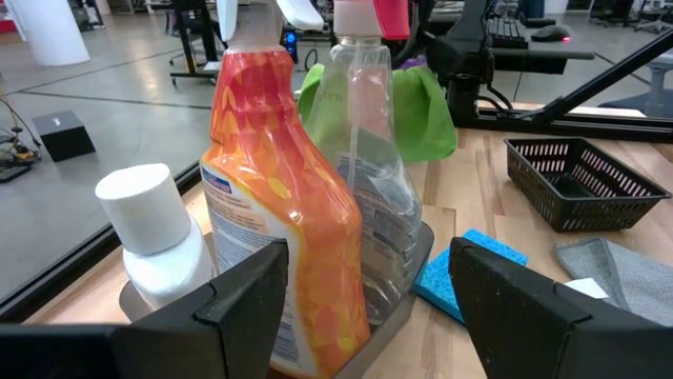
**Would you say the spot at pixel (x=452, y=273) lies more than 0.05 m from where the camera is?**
yes

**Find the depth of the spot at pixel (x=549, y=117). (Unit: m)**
0.6

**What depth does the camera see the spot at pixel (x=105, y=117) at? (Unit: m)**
3.2

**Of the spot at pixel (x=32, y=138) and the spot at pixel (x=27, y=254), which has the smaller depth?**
spot at pixel (x=27, y=254)

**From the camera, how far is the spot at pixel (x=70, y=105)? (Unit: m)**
3.4

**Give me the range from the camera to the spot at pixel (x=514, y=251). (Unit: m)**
0.3

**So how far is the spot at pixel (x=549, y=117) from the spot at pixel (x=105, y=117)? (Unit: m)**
3.7

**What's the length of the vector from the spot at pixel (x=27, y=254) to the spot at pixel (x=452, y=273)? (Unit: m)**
2.2

